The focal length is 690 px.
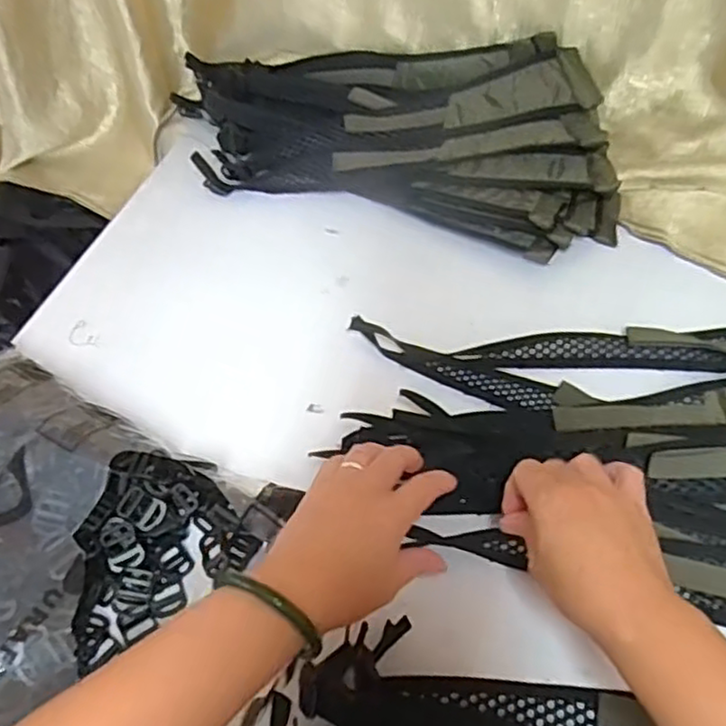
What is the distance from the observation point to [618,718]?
44.9cm

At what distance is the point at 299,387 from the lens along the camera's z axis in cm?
64.7

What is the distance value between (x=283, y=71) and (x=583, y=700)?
2.552 ft

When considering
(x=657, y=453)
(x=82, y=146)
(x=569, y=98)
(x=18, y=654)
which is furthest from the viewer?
(x=82, y=146)

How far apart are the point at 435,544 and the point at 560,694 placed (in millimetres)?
131

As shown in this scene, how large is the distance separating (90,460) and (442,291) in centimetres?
37.2

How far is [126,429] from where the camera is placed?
0.562m

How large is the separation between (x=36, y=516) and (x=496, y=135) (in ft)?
1.973

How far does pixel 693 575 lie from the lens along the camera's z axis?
494mm

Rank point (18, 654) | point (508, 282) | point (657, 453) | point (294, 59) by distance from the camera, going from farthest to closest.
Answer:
1. point (294, 59)
2. point (508, 282)
3. point (657, 453)
4. point (18, 654)

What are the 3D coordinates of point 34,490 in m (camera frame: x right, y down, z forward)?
(-0.257, 0.100, 0.538)

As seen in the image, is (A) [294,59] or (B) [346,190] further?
(A) [294,59]

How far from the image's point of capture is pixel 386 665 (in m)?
0.465

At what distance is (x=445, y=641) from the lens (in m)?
0.478

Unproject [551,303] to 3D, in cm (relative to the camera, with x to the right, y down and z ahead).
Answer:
(18.4, -5.8, 67.2)

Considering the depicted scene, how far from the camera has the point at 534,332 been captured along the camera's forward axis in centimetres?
64.4

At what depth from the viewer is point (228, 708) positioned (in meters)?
0.346

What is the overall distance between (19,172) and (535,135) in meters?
0.836

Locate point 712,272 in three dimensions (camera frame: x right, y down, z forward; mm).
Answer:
(350, -91, 688)

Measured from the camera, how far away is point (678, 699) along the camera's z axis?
33.5 centimetres

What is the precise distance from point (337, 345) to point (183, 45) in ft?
1.836

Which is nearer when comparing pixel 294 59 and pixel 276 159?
pixel 276 159

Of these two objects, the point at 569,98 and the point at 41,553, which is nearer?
the point at 41,553
